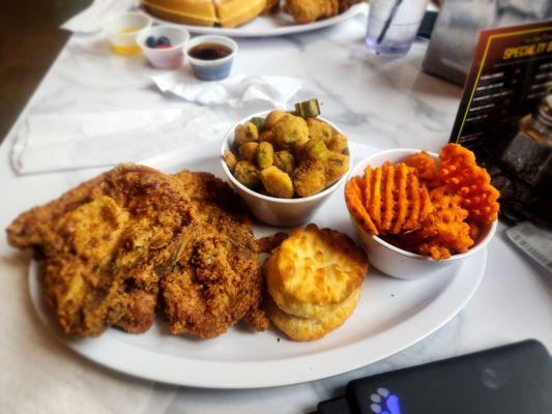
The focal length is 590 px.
Prompt: Which is further off, the white ceramic bowl at pixel (397,255) or the plate in background at pixel (267,24)? Reply in plain English.
Response: Of the white ceramic bowl at pixel (397,255) and the plate in background at pixel (267,24), the camera is farther from the plate in background.

Prompt: Planning a pinch grasp on the white ceramic bowl at pixel (397,255): how wide is it? Reply in plain English.
Response: The white ceramic bowl at pixel (397,255) measures 9.0 cm across.

Prompt: How far away does the white oval plate at pixel (271,350) sit from the point where this was shot? Reply in plain English.
Response: Looking through the camera, the white oval plate at pixel (271,350) is about 37.8 cm away.

